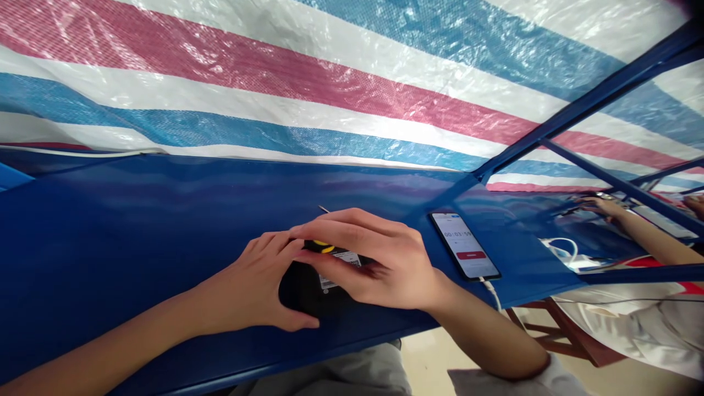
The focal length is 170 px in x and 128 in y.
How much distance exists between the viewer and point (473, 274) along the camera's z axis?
0.278 meters

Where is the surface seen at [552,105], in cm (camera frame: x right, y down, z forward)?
(40.8, -25.1, 35.1)

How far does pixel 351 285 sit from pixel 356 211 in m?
0.064

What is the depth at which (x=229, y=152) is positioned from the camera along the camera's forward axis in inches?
13.72

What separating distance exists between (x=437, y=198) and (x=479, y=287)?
42.9cm

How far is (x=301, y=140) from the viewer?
0.351m

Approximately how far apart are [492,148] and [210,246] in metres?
0.853

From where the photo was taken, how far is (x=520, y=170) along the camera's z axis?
0.630 meters

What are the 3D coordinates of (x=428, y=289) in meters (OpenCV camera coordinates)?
(0.056, 0.085, 0.124)

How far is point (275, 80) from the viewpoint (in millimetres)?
265

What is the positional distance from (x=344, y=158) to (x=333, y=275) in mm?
374

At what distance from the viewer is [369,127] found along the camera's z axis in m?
0.379

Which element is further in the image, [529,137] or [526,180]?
[526,180]

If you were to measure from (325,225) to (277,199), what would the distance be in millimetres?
448

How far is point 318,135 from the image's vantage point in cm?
35.7

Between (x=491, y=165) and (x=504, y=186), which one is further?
(x=504, y=186)

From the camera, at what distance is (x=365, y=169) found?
1.630 ft

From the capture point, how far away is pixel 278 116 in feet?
1.003

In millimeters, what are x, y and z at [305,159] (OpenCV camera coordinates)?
(-103, -120, 391)

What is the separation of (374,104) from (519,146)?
404mm

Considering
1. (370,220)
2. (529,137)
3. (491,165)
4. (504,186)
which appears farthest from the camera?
(504,186)

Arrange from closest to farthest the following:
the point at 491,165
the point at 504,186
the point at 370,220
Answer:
the point at 370,220 < the point at 491,165 < the point at 504,186

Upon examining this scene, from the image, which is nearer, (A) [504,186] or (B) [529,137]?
(B) [529,137]
